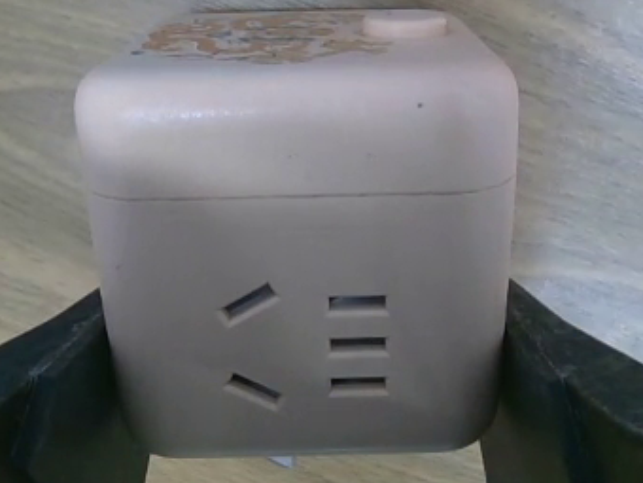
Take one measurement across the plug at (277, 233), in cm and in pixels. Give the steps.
Physical size: about 5.5 cm
Edge pixels: (93, 239), (511, 226)
Size in the image = sqrt((511 - 93)^2 + (239 - 226)^2) = 418 px
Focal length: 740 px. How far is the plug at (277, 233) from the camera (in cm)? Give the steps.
Depth = focal length * physical size / size in the image = 740 * 5.5 / 418 = 9.7 cm
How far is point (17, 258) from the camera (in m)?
0.164
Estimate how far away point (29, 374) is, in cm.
8.9
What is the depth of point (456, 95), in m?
0.088
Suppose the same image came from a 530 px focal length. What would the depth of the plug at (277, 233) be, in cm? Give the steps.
Depth = focal length * physical size / size in the image = 530 * 5.5 / 418 = 7.0 cm
